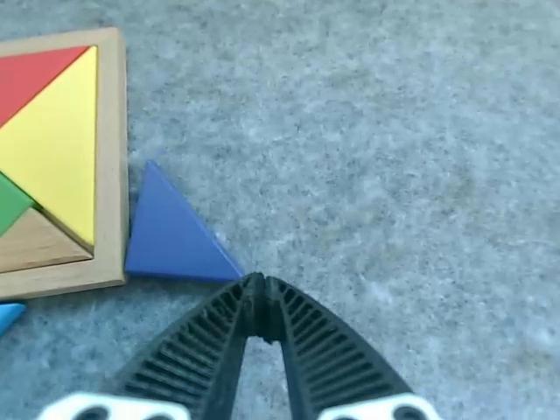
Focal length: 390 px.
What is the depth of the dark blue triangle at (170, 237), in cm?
14.3
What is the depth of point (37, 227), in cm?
15.7
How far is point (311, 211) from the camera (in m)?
0.17
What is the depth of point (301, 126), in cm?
17.8
